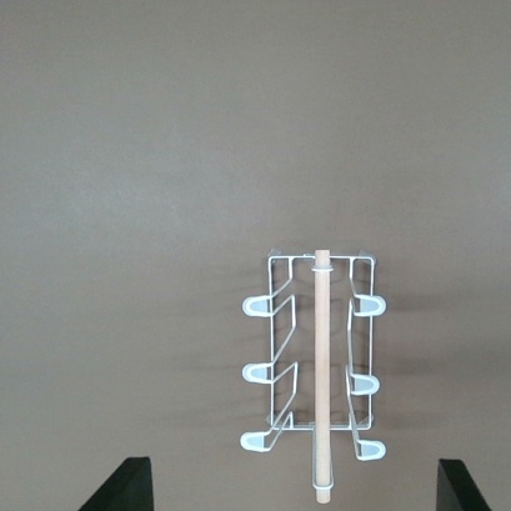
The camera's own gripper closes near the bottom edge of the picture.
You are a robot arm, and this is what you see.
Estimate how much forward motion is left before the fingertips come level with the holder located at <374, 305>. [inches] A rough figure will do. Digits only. 14
